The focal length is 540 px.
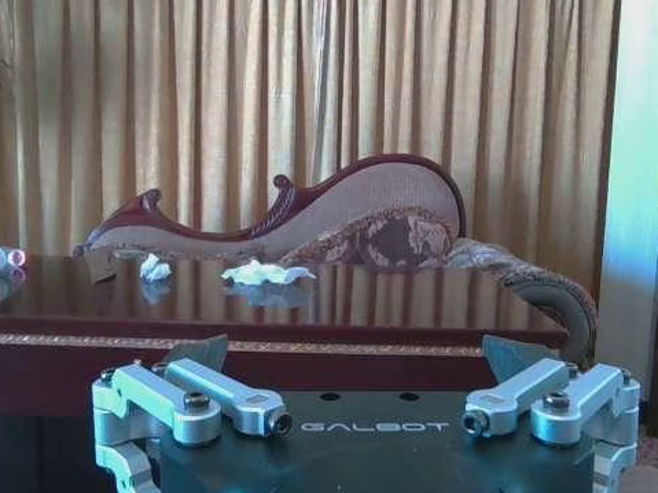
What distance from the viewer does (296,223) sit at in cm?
234.9

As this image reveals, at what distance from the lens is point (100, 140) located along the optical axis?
283.0cm

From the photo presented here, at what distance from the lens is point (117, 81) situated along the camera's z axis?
2.776m

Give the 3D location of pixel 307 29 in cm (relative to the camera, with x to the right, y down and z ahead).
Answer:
(-11.3, -113.4, 274.9)

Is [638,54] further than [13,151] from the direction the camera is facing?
No

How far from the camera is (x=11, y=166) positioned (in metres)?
2.817

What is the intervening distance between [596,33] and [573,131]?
0.531 metres

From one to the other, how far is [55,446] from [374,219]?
1.318 meters

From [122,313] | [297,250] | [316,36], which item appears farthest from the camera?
[316,36]

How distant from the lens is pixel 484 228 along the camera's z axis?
295.1 centimetres

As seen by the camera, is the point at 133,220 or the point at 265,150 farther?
the point at 265,150

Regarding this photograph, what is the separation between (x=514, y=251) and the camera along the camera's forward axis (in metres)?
2.925

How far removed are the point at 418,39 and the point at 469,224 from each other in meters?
1.037

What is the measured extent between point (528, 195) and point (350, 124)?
103.7cm

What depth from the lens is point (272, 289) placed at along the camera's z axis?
0.948 meters

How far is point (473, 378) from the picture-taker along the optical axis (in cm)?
79.0

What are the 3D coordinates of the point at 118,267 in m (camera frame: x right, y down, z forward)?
(-0.423, 0.041, 1.086)

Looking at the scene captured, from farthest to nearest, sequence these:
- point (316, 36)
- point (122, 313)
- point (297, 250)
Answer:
point (316, 36) > point (297, 250) > point (122, 313)

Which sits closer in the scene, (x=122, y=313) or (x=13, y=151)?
(x=122, y=313)

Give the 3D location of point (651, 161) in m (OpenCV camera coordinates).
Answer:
(1.323, -0.350, 2.166)

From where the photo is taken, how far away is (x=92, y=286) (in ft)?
3.081

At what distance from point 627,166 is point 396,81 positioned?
120.1 cm

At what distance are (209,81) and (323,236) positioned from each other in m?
1.194
